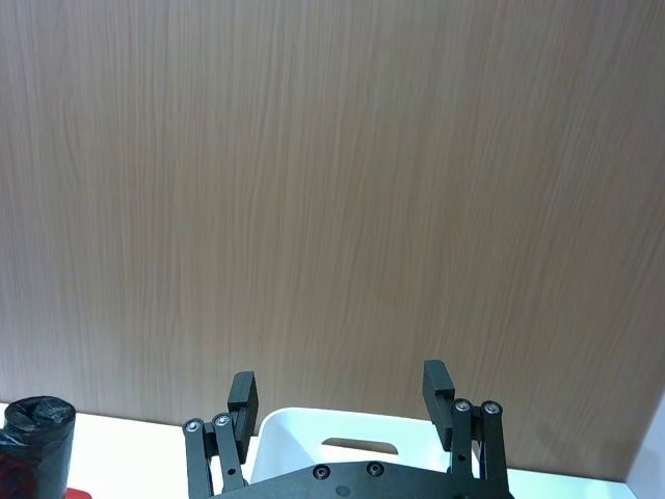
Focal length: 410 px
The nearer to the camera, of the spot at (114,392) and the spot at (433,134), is the spot at (433,134).
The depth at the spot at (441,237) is 41.9 centimeters.
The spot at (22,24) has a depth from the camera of 37.9 centimeters.
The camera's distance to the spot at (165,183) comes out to 41.7 centimeters.
